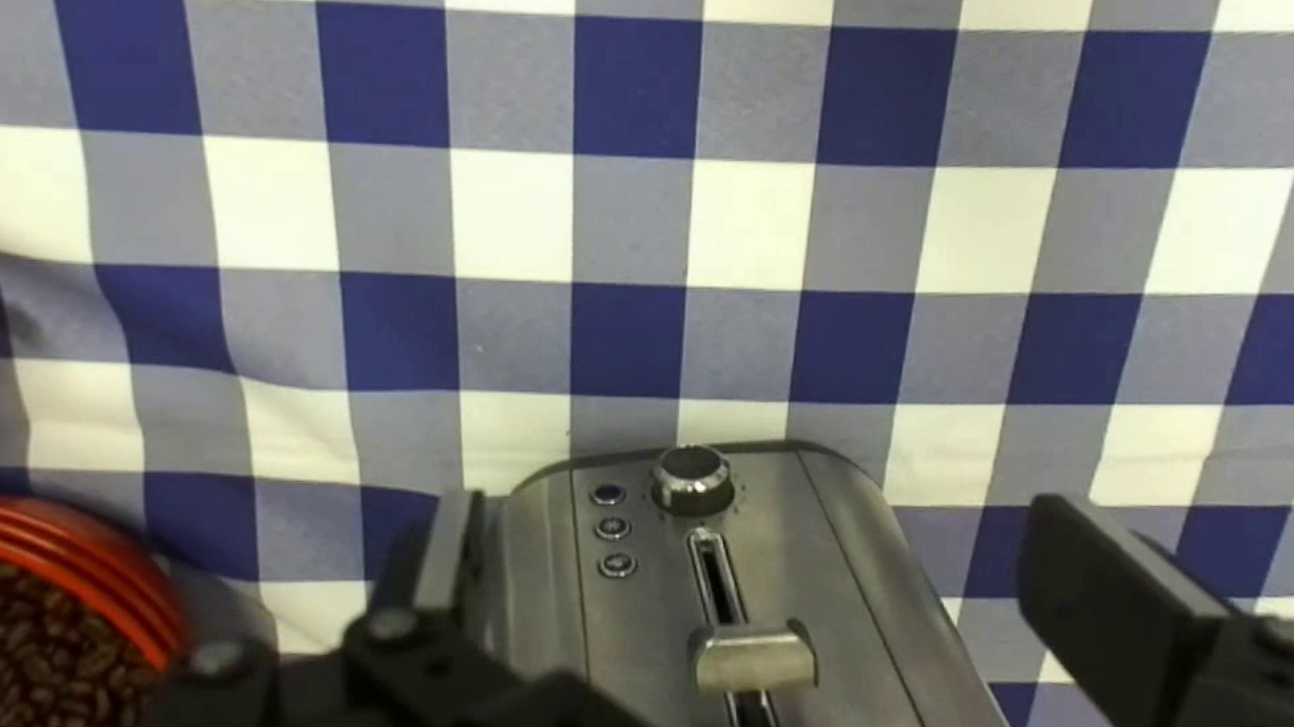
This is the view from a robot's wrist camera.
> Hey, how wide's the silver lever?
16mm.
> How far does the silver lever extend at its longest?
30mm.
> I'd like the distance from the camera to the silver lever.
247mm.
